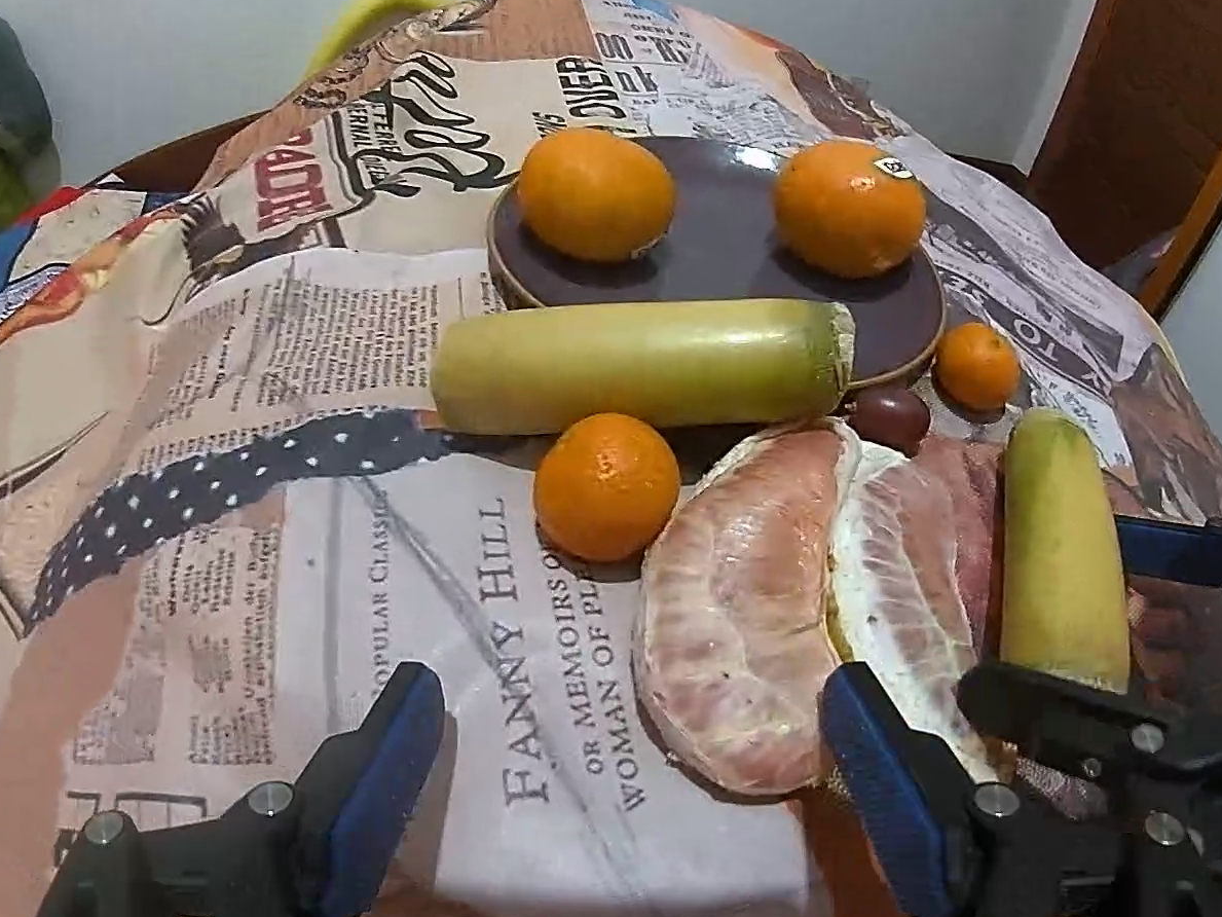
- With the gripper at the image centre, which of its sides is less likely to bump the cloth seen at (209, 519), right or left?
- Right.
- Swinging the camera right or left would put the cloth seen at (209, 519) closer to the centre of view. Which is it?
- Left.
